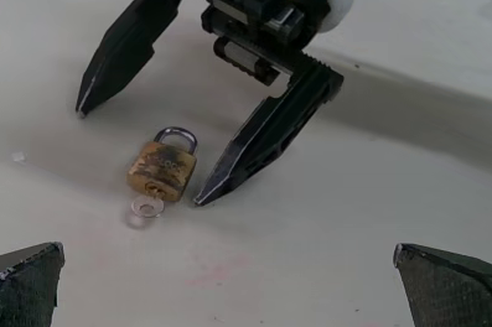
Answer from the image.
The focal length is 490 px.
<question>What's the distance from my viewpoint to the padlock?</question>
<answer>approximately 199 mm</answer>
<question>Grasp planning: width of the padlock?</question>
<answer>approximately 23 mm</answer>
